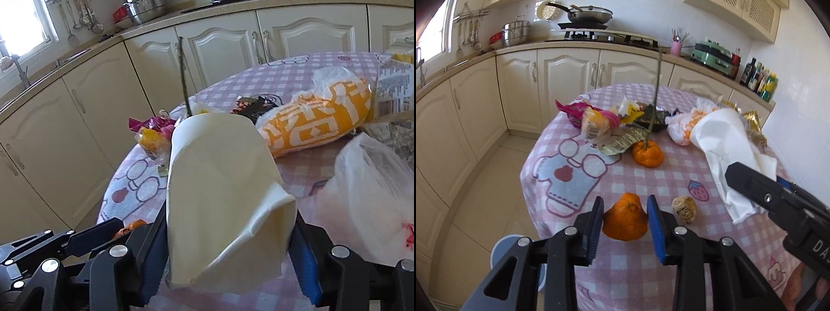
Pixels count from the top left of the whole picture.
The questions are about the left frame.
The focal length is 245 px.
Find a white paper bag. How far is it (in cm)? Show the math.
Pixel: (225, 187)
Edges: (166, 203), (295, 203)
Size in the image = 295 − 166 = 129 px
Real size ≈ 5.4 cm
Distance = focal length × real size ÷ size in the image = 245 × 5.4 ÷ 129 = 10.3 cm
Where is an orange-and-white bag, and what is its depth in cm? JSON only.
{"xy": [315, 121], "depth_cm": 20.4}
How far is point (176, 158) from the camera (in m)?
0.113
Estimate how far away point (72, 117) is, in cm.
104.4
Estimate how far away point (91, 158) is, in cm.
117.3
